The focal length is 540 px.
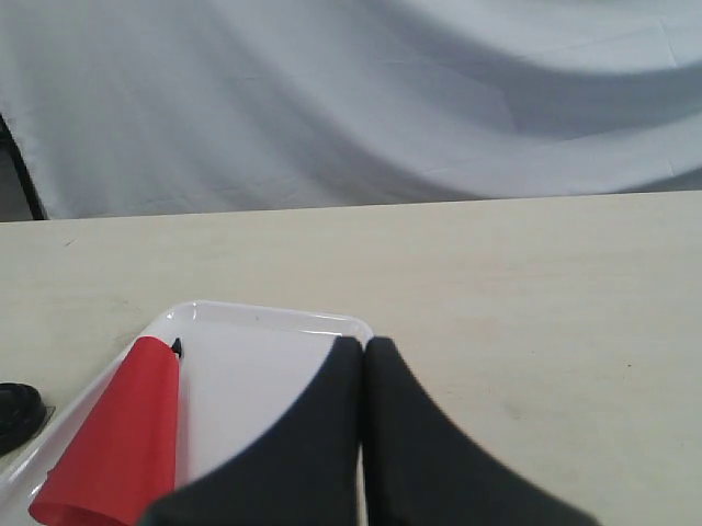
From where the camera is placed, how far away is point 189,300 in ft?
1.67

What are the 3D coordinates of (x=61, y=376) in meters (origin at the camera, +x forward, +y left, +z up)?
(0.445, 0.235, -0.111)

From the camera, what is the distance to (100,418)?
32.8 centimetres

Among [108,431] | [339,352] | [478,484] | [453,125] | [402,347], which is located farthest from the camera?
[453,125]

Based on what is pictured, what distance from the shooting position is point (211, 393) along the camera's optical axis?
41.5 cm

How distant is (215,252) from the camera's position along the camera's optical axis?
0.62 meters

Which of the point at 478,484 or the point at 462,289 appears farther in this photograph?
the point at 462,289

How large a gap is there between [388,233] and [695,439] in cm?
36.7

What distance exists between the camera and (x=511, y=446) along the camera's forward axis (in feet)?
1.17

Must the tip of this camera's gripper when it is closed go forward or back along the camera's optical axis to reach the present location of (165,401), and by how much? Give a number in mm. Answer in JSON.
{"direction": "forward", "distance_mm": 248}

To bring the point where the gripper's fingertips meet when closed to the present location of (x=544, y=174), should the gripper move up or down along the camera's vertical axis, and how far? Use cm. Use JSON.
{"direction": "up", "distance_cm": 16.5}

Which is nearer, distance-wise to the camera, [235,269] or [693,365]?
[693,365]

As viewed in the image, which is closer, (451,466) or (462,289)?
(451,466)

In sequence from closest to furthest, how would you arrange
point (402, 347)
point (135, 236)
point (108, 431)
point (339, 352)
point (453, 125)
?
point (339, 352) → point (108, 431) → point (402, 347) → point (135, 236) → point (453, 125)

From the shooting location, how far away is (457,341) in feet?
1.50

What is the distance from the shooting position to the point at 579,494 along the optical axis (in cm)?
32.4

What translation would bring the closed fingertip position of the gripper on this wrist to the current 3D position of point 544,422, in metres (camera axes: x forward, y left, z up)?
(0.255, -0.133, -0.092)

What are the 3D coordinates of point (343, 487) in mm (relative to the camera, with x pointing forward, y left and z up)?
(63, 1, -28)

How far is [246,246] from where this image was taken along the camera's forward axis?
634mm

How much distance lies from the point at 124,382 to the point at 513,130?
87.1 cm

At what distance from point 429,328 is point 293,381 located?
5.13 inches

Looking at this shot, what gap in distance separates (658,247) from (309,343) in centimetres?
39.5

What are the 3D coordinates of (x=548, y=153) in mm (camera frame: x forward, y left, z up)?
(1057, -387, 169)

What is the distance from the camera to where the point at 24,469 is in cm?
35.5

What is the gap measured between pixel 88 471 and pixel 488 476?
11.21 inches

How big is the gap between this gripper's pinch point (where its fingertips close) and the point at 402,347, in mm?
340

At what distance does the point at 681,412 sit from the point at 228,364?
0.34 meters
